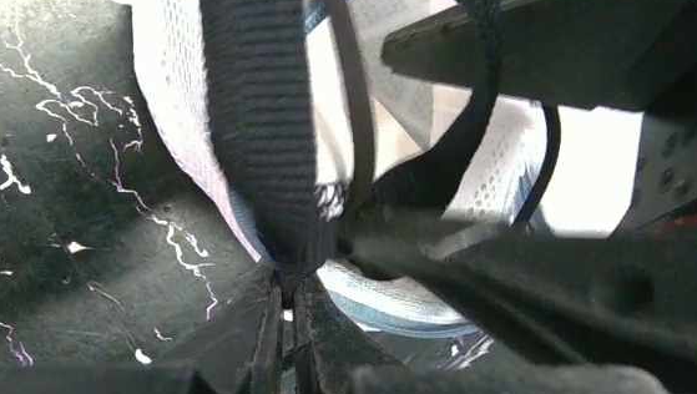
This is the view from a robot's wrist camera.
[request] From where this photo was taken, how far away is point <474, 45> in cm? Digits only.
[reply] 14.7
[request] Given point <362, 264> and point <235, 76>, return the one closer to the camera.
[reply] point <235, 76>
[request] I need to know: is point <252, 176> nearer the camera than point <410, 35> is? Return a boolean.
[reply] True
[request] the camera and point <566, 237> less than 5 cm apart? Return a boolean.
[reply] False
